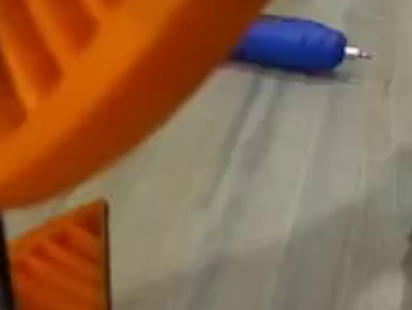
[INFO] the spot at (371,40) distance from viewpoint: 74.3 centimeters
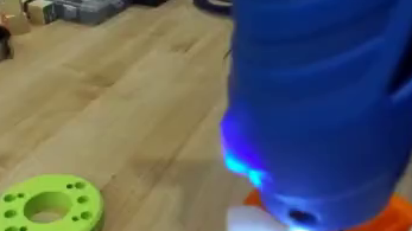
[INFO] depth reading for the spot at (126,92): 55.6 centimeters
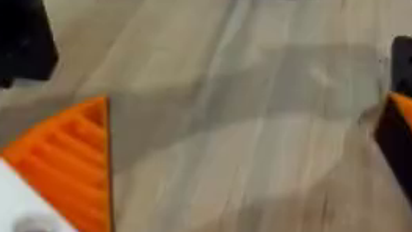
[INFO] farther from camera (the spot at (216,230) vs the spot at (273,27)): the spot at (273,27)
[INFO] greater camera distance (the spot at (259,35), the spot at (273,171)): the spot at (259,35)
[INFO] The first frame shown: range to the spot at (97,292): 13.0 centimeters
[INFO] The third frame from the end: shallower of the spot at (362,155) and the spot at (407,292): the spot at (407,292)
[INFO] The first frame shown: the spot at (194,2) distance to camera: 9.5 centimeters
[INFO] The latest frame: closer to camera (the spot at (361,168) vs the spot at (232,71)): the spot at (361,168)
